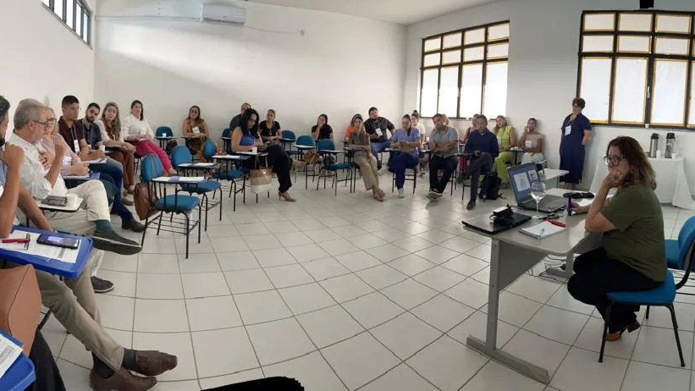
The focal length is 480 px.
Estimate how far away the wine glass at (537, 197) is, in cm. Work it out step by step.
Endpoints: (540, 181), (541, 217)
Actual size ≈ 21.4 cm
Size in the image = √((541 − 540)² + (217 − 181)²) = 36 px
Depth = focal length × actual size ÷ size in the image = 480 × 21.4 ÷ 36 = 285.3 cm
